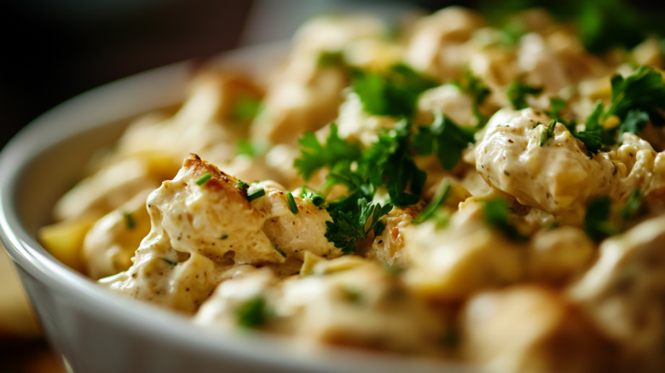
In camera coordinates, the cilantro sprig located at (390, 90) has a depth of 242 mm.
